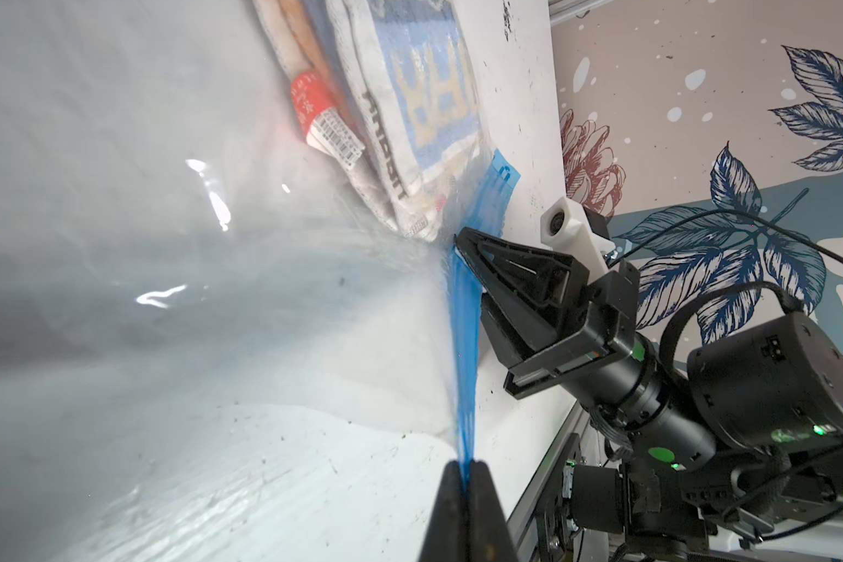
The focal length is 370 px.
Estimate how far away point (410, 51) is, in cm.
17.7
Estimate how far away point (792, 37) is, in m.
0.583
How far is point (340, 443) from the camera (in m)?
0.156
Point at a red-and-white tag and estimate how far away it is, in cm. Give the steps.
Position in the image: (329, 134)
Edge pixels: (305, 135), (338, 113)
Size in pixels = √((338 − 305)² + (135 − 113)²) = 40 px
Real size ≈ 1.6 cm
Depth = focal length × real size / size in pixels = 370 × 1.6 / 40 = 14.8 cm
